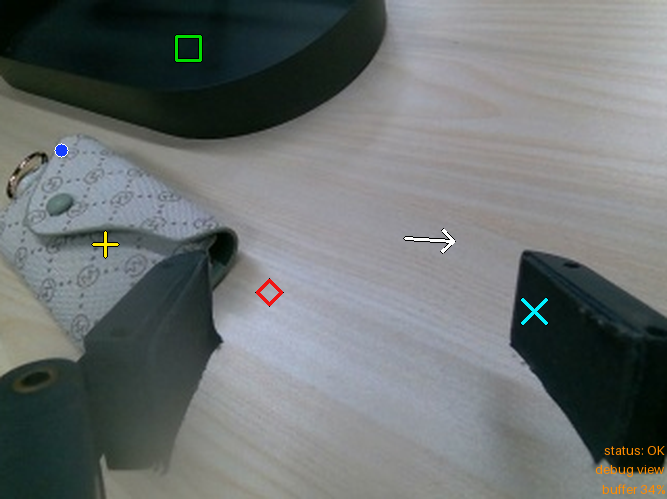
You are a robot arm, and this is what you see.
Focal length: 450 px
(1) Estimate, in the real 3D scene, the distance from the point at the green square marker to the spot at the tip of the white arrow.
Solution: 20.1 cm
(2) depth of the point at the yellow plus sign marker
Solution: 16.1 cm
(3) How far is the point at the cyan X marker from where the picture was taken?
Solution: 9.1 cm
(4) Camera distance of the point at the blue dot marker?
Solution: 19.4 cm
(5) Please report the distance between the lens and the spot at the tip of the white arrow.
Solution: 15.8 cm
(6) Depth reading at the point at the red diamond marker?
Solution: 16.3 cm
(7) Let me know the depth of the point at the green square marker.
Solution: 26.3 cm
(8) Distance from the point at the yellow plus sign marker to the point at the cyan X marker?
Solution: 14.1 cm
